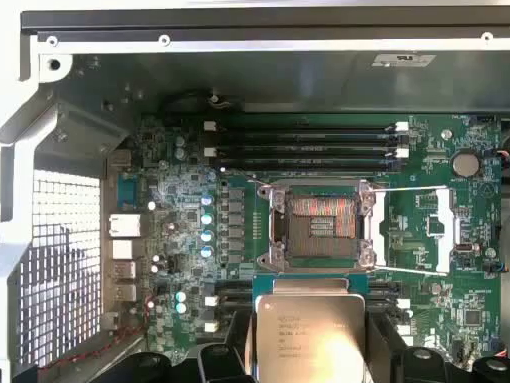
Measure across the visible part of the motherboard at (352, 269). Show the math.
Physical size: about 30.0 cm
Opposite edges: (112, 268), (501, 271)
Size in the image = sqrt((501 - 112)^2 + (271 - 268)^2) = 389 px
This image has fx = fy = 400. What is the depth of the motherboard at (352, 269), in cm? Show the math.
Depth = focal length * physical size / size in the image = 400 * 30.0 / 389 = 30.8 cm
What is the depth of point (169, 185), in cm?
32.2
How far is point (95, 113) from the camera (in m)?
0.224
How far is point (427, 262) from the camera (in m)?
0.313
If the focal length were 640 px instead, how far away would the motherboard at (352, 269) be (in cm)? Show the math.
Depth = focal length * physical size / size in the image = 640 * 30.0 / 389 = 49.4 cm
